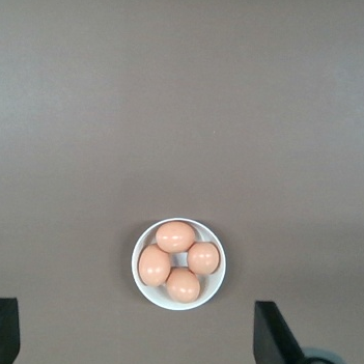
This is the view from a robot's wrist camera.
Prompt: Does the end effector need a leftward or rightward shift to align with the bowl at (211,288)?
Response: Confirmed: right.

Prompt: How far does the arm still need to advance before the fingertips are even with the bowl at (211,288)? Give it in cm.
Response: Looks like 33 cm.

